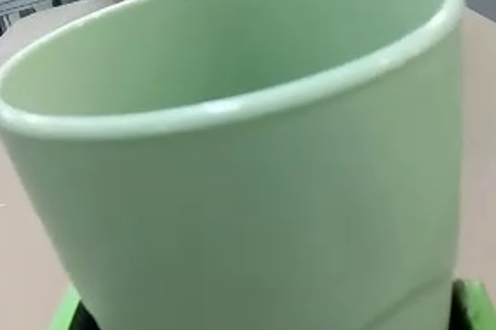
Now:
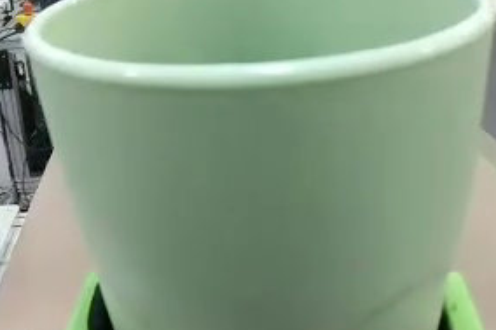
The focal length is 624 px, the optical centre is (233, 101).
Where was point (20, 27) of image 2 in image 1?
out of view
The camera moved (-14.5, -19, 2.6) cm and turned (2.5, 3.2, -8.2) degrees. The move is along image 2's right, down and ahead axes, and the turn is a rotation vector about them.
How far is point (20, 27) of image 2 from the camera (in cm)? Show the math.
Match in image 1: out of view, so can't triangulate
Depth by eye ≈ 232.6 cm
